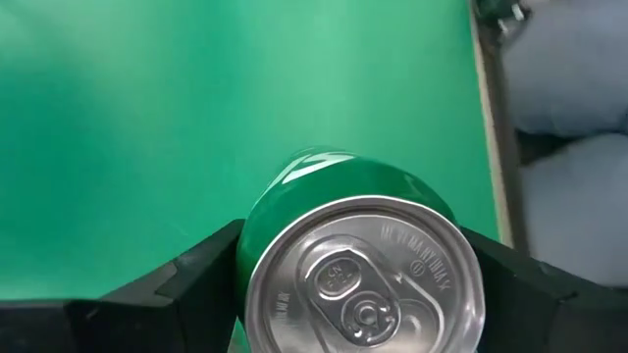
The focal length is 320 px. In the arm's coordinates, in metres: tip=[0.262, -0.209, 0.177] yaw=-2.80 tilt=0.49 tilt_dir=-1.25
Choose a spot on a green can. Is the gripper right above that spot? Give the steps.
Green can: pixel (360, 277)
Spot straight below the gripper: (346, 234)
Error right in the picture ≈ -0.002 m
Error up in the picture ≈ -0.008 m
Picture right, in the arm's axes = (cos(yaw), sin(yaw)) = (cos(-2.80), sin(-2.80)) = (-0.942, -0.335)
Picture up, in the arm's axes = (-sin(yaw), cos(yaw)) = (0.335, -0.942)
Move = error right × picture right + error up × picture up = -0.002 × (-0.942, -0.335) + (-0.008) × (0.335, -0.942) = (-0.001, 0.008) m
Target = tip + move = (0.262, -0.209) + (-0.001, 0.008) = (0.261, -0.201) m
Length of the move = √((-0.001)² + 0.008²) = 0.008 m
Lined up (within 0.02 m)? 0.008 < 0.02, so yes
